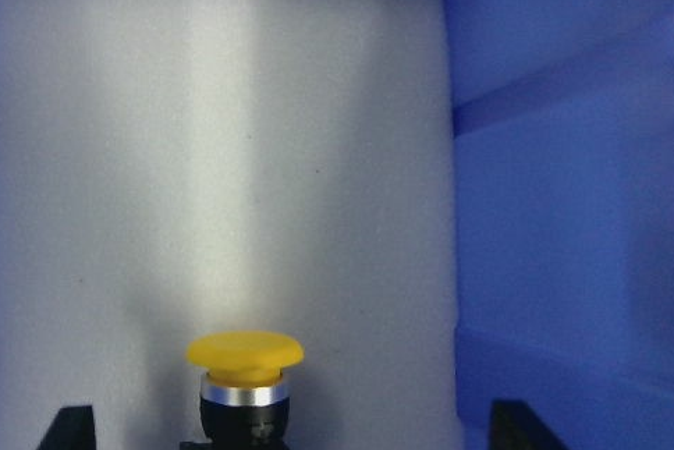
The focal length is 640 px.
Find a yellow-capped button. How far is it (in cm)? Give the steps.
Pixel: (236, 358)
Endpoints: (187, 358), (302, 358)
Apparent span = 302 − 187 = 115 px
Real span ≈ 3.8 cm
Distance from the camera = focal length × real span ÷ apparent span = 640 × 3.8 ÷ 115 = 21.1 cm
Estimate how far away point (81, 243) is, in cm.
23.2
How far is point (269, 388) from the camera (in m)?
0.203
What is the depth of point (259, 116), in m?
0.244
